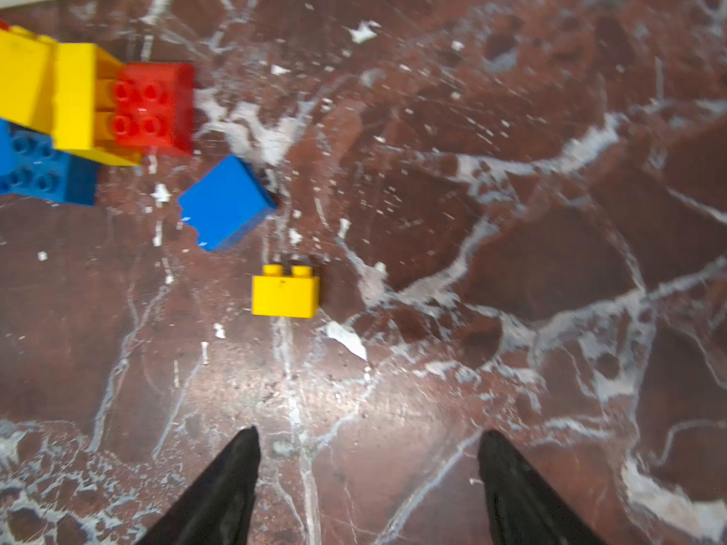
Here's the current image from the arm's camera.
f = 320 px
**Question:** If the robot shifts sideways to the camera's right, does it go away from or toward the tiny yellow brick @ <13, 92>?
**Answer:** away from

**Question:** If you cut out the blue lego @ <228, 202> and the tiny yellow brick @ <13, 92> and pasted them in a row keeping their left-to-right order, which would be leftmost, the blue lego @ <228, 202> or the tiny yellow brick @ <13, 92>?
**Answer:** the tiny yellow brick

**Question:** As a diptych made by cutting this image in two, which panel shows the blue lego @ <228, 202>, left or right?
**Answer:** left

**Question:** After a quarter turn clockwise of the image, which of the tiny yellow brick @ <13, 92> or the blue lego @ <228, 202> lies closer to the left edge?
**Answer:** the blue lego

